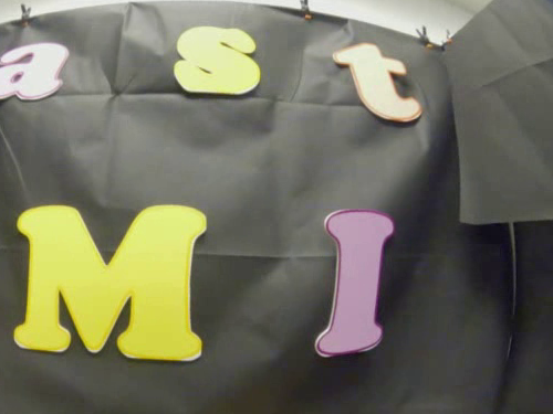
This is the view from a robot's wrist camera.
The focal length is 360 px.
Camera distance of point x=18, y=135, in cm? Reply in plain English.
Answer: The distance from the camera to point x=18, y=135 is 61.1 centimetres.
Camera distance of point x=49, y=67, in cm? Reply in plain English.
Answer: The distance from the camera to point x=49, y=67 is 71.1 centimetres.
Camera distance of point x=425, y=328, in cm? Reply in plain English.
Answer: The distance from the camera to point x=425, y=328 is 73.1 centimetres.
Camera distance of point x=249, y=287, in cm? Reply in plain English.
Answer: The distance from the camera to point x=249, y=287 is 63.3 centimetres.
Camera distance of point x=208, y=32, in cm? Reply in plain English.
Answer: The distance from the camera to point x=208, y=32 is 90.1 centimetres.
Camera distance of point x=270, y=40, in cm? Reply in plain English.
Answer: The distance from the camera to point x=270, y=40 is 95.0 centimetres.
